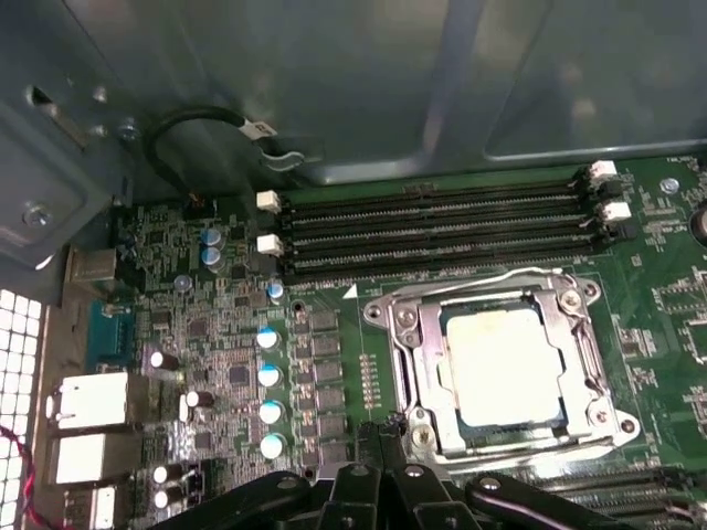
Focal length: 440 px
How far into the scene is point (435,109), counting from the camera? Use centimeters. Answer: 16.9cm.
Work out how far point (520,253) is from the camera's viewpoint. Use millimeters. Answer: 195mm.
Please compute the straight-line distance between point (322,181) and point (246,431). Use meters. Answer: 0.115m.
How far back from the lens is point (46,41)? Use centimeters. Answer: 11.7cm.
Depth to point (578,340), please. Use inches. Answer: 7.1in.
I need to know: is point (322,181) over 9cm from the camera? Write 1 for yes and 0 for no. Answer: 1
